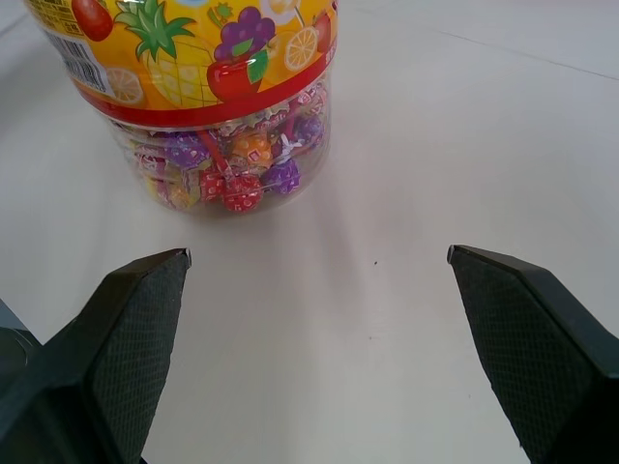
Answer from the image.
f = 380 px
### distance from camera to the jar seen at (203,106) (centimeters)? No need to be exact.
15 cm.

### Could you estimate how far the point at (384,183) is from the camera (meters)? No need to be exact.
0.23 m.

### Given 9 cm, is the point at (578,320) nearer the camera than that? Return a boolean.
True

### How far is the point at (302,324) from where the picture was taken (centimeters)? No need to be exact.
18 cm.

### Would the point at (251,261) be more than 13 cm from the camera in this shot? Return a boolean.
True

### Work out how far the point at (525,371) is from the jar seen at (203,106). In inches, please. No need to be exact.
6 in.

